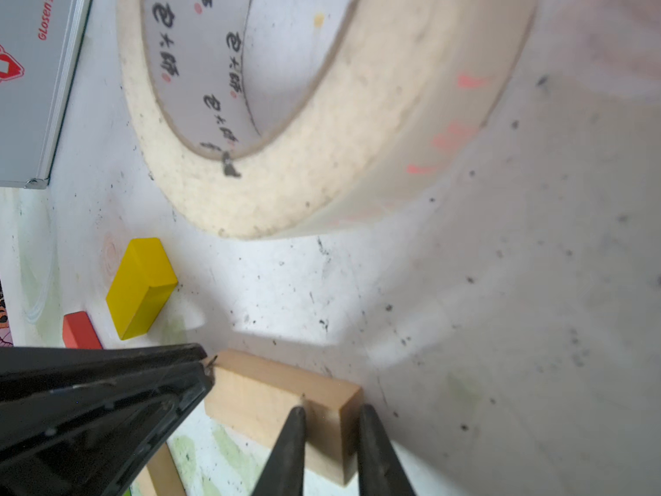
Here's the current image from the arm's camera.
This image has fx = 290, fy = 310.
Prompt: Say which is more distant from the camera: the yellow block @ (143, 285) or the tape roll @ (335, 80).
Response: yellow block

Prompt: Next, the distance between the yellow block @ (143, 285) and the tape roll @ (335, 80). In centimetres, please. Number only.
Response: 14.9

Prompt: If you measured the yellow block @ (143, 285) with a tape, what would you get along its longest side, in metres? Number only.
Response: 0.063

